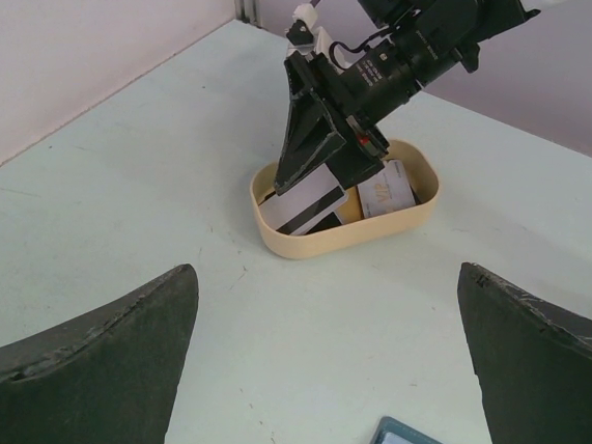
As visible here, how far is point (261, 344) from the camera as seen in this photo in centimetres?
38.6

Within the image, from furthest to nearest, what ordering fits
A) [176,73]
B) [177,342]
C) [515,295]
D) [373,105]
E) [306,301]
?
[176,73] > [306,301] > [373,105] > [177,342] > [515,295]

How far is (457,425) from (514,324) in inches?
11.35

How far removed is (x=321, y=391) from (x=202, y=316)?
124mm

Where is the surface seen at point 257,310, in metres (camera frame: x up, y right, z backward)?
(-0.080, -0.034, -0.405)

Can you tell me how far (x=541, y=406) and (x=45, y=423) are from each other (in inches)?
3.57

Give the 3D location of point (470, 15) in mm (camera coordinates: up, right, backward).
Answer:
(148, 124, -306)

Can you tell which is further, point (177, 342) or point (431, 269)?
point (431, 269)

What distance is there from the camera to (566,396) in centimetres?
7.7

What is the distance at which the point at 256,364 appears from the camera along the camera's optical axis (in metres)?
0.375

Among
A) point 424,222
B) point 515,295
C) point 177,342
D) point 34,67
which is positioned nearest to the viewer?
point 515,295

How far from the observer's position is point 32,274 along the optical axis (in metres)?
0.432

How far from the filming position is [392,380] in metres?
0.364

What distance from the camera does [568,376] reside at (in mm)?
76

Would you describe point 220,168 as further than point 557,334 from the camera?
Yes

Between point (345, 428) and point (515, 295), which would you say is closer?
point (515, 295)

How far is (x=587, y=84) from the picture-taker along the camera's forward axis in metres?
0.543

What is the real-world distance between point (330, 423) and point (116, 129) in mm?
421

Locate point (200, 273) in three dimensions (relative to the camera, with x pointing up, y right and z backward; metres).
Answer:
(-0.049, -0.089, -0.431)

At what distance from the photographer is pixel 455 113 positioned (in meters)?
0.579

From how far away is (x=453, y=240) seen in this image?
0.452 metres

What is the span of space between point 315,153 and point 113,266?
222 millimetres

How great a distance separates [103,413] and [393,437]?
0.299 metres
